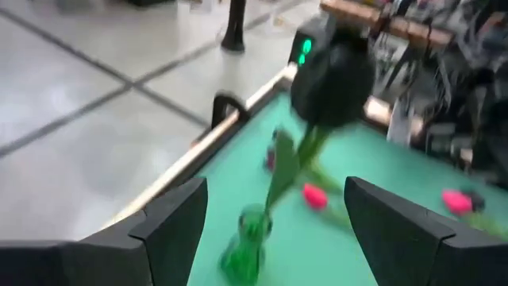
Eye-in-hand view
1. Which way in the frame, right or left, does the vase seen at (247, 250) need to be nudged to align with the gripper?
right
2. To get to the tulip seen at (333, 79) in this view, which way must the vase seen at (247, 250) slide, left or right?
right
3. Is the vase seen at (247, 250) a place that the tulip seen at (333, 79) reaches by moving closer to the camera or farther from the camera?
farther
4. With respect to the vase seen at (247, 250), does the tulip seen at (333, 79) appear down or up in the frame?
up
